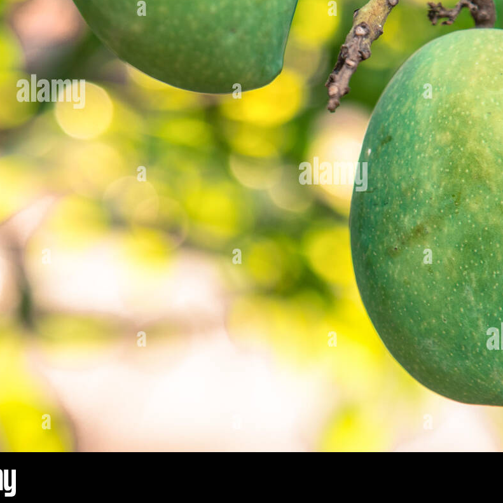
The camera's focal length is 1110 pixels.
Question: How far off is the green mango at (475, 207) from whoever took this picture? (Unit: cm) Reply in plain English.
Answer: It's roughly 32.1 cm from the lens.

